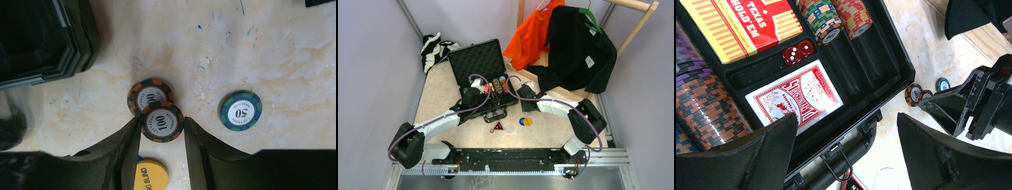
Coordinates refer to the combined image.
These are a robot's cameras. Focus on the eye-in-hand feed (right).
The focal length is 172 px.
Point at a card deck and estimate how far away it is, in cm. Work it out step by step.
Position in the image: (799, 97)
Opposite edges: (760, 121), (831, 82)
Apparent size = sqrt((831 - 760)^2 + (121 - 82)^2) = 81 px
True size: about 9.0 cm
Depth = focal length * true size / apparent size = 172 * 9.0 / 81 = 19.1 cm
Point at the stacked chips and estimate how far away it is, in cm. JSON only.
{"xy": [828, 20], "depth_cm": 19.7}
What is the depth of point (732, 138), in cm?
14.8
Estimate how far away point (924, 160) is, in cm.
9.7
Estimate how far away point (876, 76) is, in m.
0.266
